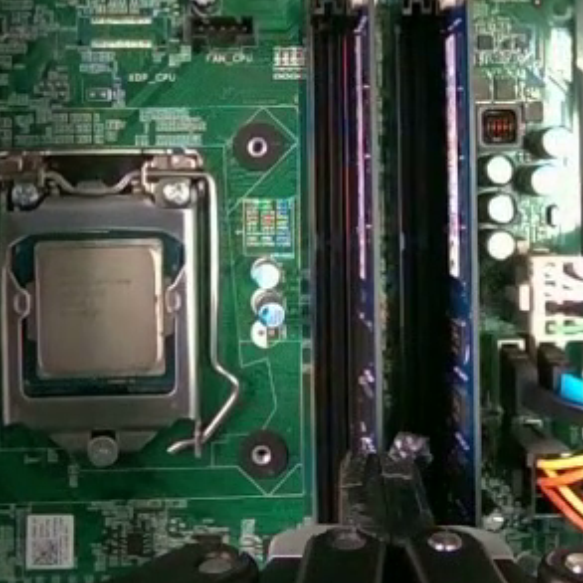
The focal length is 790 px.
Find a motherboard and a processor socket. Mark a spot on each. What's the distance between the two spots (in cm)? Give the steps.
Motherboard: pixel (96, 28), depth ≈ 19.3 cm
Processor socket: pixel (104, 319), depth ≈ 18.6 cm
Offset across the image ≈ 7.0 cm
Depth offset = 19.3 - 18.6 = 0.7 cm
Total distance = √(offset across the image² + depth offset²) = √(7.0² + 0.7²) = 7.0 cm
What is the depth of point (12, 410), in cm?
18.5
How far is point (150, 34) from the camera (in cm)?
19.4
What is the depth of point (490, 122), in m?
0.19
